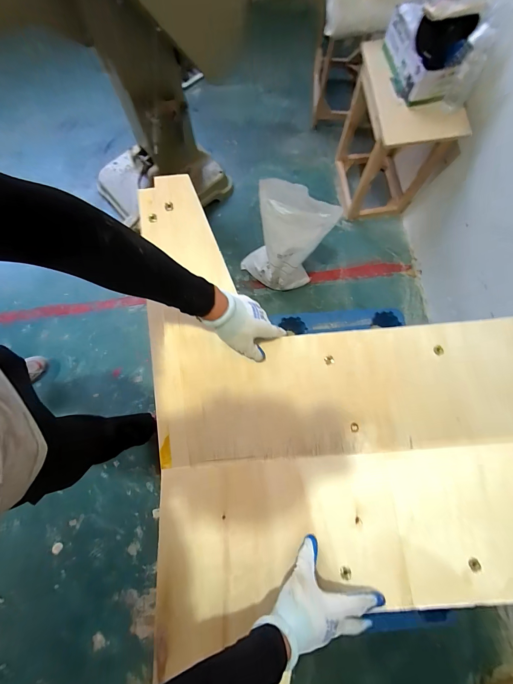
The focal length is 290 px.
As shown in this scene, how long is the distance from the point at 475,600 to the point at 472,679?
119.9 cm

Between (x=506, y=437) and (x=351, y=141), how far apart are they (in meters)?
1.540

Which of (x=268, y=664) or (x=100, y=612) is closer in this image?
(x=268, y=664)

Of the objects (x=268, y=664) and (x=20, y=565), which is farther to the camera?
(x=20, y=565)

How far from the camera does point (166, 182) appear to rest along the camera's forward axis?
547 millimetres

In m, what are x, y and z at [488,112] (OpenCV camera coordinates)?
(0.777, -0.770, 0.964)

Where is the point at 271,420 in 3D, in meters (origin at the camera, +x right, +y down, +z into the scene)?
(0.027, 0.146, 0.532)

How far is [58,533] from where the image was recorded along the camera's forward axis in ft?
3.837

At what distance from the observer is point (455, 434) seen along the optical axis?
50.7 cm

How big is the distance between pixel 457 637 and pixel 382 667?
1.087ft

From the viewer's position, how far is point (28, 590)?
113.3cm

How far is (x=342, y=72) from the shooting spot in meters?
1.594

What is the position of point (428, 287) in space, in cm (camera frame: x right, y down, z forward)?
(84.8, -27.0, 141.9)

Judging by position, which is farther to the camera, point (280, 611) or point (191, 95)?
point (191, 95)

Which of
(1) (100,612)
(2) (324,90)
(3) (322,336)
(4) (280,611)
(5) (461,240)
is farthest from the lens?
(2) (324,90)

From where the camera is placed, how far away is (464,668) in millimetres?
1102

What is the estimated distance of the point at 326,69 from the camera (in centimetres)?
152.4

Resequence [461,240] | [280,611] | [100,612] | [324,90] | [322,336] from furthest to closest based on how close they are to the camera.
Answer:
[324,90] > [461,240] > [100,612] > [322,336] > [280,611]

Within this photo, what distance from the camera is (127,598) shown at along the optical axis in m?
1.143

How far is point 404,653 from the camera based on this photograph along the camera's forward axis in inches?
45.58

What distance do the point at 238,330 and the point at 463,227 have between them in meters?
1.377

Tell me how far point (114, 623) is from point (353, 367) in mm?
1403

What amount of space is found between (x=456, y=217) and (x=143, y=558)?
200.2 cm
